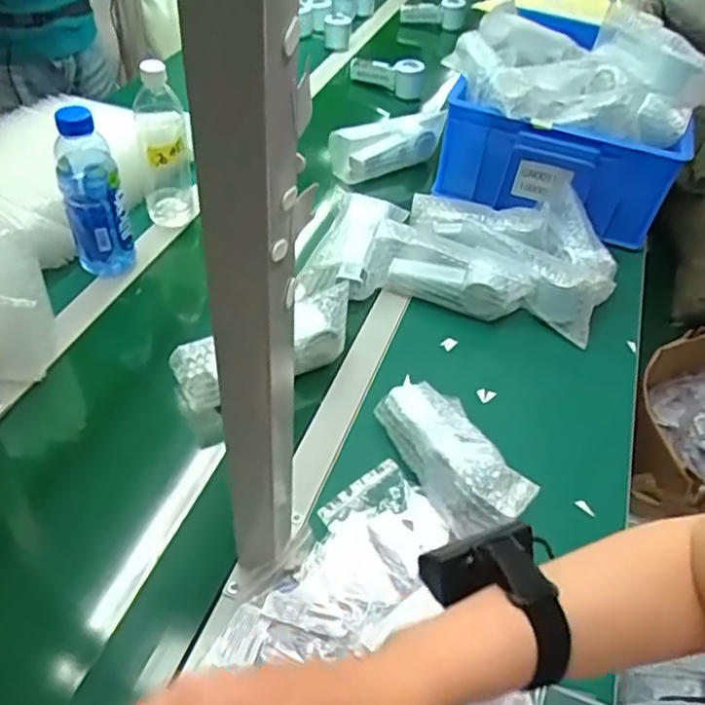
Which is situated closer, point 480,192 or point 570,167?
point 570,167

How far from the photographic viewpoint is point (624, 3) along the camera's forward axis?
1279mm

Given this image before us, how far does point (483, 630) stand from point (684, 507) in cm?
94.5

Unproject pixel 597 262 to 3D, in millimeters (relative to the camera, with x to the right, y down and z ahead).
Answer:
(320, -118, 852)

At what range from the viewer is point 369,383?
755 mm

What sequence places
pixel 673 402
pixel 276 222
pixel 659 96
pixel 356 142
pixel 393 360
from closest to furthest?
pixel 276 222 → pixel 393 360 → pixel 659 96 → pixel 356 142 → pixel 673 402

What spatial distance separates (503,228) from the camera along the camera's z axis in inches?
35.53

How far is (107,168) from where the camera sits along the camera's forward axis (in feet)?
2.56

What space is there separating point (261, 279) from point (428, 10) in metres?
1.38

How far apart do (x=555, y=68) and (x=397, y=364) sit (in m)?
0.52

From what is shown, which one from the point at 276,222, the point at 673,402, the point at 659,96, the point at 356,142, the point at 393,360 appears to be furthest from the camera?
the point at 673,402

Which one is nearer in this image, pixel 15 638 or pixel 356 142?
pixel 15 638

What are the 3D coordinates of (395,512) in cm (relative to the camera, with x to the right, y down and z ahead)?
(4.0, 14.9, 60.7)

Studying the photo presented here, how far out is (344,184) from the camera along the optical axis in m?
1.07

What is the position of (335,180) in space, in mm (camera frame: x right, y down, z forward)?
(-28, -283, 1075)

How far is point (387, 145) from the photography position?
1061 millimetres

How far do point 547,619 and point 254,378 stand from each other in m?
0.22

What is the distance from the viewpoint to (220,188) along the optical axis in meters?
0.31

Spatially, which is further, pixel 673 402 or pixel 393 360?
pixel 673 402

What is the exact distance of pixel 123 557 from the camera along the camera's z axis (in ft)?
3.47

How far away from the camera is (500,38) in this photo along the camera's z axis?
96.8 cm

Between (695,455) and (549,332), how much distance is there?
2.415 ft

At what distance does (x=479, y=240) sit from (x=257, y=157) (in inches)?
23.21
